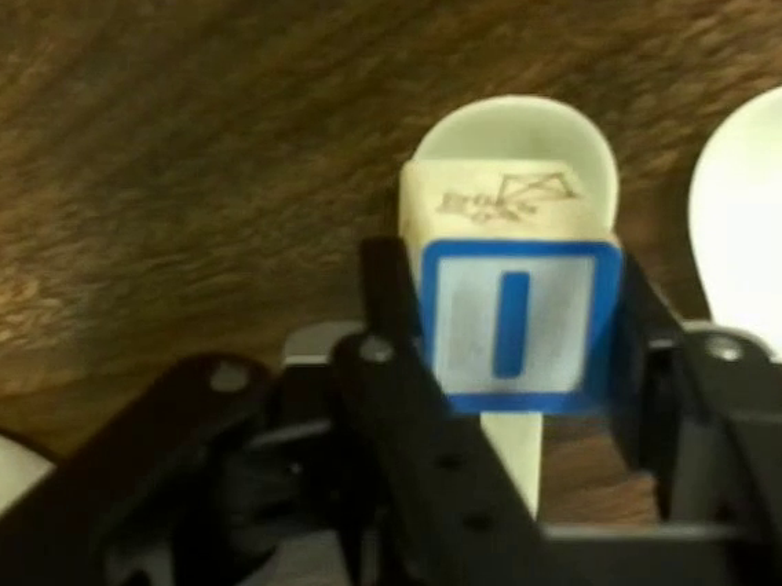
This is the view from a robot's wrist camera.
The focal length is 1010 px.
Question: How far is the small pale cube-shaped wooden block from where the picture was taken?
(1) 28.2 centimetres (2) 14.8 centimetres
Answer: (2) 14.8 centimetres

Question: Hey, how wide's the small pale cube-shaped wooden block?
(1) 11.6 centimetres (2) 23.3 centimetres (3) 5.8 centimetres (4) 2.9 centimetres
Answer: (4) 2.9 centimetres

